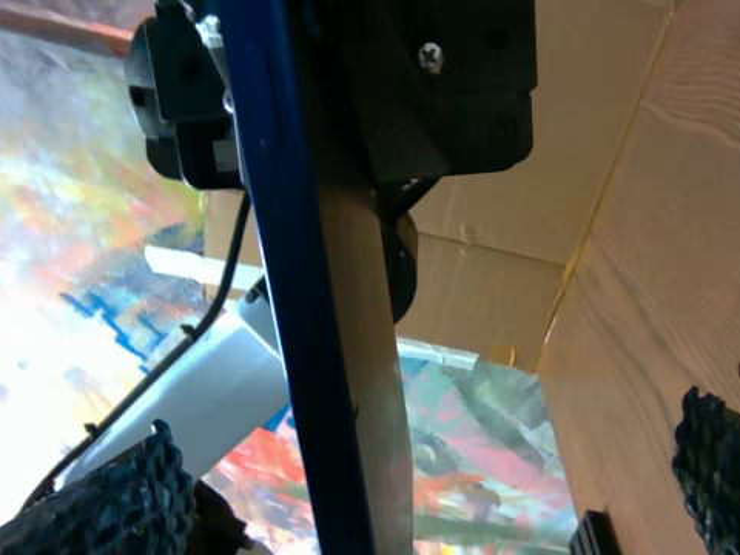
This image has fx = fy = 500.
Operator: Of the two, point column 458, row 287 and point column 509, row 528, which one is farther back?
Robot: point column 509, row 528
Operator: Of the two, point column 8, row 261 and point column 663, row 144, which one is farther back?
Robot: point column 8, row 261
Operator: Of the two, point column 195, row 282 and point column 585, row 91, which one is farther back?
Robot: point column 195, row 282
